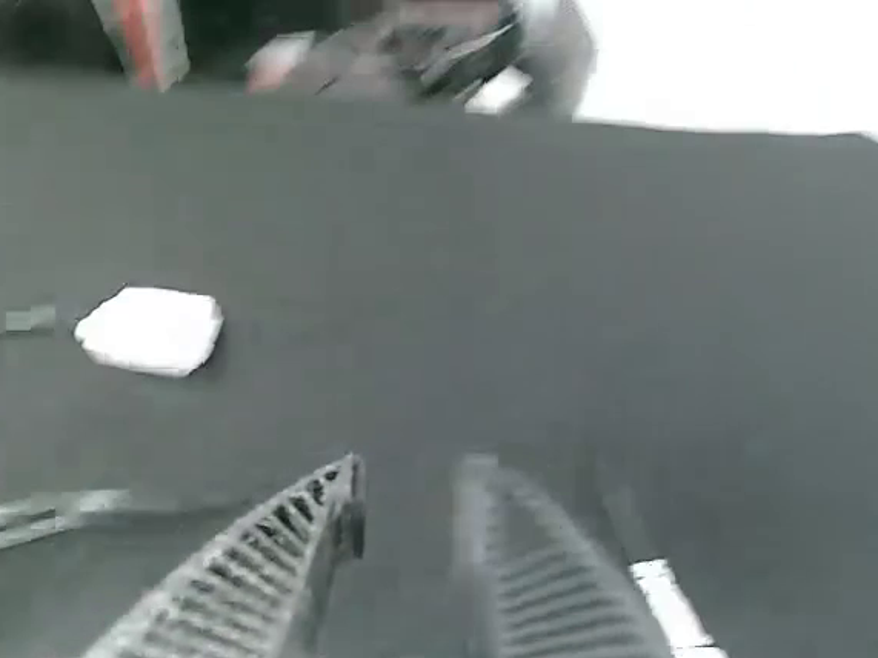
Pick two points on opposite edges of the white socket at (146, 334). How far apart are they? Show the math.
Physical size ≈ 4.3 cm
Edge pixels: (141, 373), (154, 288)
Size in pixels = √((154 - 141)² + (373 - 288)²) = 86 px
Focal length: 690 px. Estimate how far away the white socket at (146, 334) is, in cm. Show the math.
Distance = focal length × physical size / size in pixels = 690 × 4.3 / 86 = 34.5 cm
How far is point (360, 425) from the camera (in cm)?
33.6
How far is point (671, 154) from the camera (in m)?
0.46
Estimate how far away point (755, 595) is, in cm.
32.2
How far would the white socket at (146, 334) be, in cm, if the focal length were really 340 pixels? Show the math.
Distance = focal length × physical size / size in pixels = 340 × 4.3 / 86 = 17.0 cm
